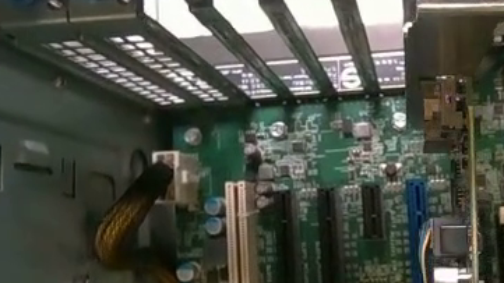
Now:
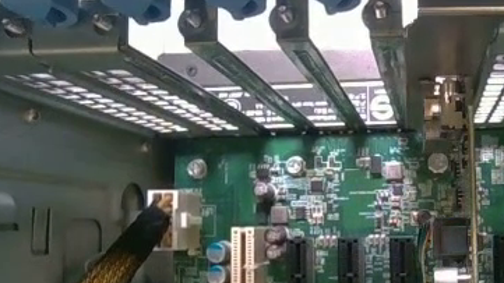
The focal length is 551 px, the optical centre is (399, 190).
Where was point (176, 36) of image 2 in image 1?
[182, 4]
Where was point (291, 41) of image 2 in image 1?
[270, 4]
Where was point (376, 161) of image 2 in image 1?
[347, 122]
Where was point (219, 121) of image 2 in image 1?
[212, 91]
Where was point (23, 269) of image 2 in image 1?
[56, 207]
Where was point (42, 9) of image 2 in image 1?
out of view
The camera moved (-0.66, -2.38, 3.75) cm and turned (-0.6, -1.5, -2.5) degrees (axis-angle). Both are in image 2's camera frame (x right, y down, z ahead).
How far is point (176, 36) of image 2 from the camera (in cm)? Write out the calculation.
Match in image 1: (182, 4)
Lens distortion: small
Corrected for the turn = (182, 4) rotated by (0.6, 1.5, 2.5) degrees = (206, -10)
Disparity in y = -10 − 36 = -46 px
Pixels from centre = -10 − 190 = -200 px
Depth = (focal length × move down − pixels from centre × move ahead) / disparity = (551 × (-2.38) − (-200) × 3.75) / (-46) = (-1311.38 − (-750)) / (-46) = -561.38 / (-46) = 12.2 cm
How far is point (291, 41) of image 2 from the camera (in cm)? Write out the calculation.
Match in image 1: (270, 4)
Lens distortion: small
Corrected for the turn = (270, 4) rotated by (0.6, 1.5, 2.5) degrees = (293, -7)
Disparity in y = -7 − 41 = -48 px
Pixels from centre = -7 − 190 = -197 px
Depth = (focal length × move down − pixels from centre × move ahead) / disparity = (551 × (-2.38) − (-197) × 3.75) / (-48) = (-1311.38 − (-738.75)) / (-48) = -572.63 / (-48) = 11.9 cm
